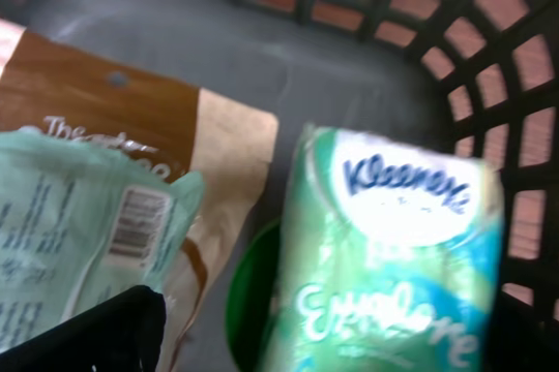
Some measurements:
Q: Do I correct left or right to get aligned with the packet at 393,217? Reply in plain English.
A: From the hand's current position, the packet at 393,217 is to the right.
Q: From what the wrist cam shows, up or down to be dead-on the packet at 393,217? Reply in plain English.
A: Per the wrist feed, pointing the jaws at the packet at 393,217 needs a move up.
